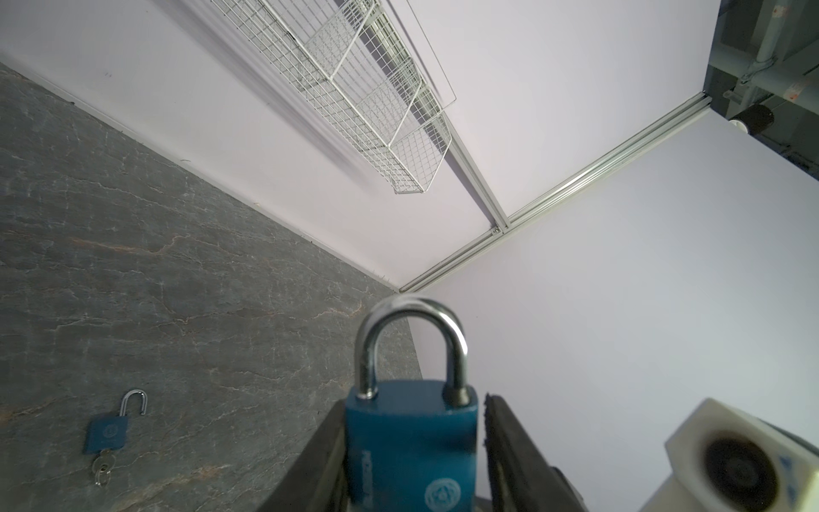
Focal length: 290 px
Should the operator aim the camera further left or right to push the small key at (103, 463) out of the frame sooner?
right
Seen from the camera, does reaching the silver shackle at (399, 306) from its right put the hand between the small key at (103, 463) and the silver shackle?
no
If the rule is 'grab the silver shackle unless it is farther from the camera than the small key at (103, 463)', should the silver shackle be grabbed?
yes
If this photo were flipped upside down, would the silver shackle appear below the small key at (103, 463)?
yes
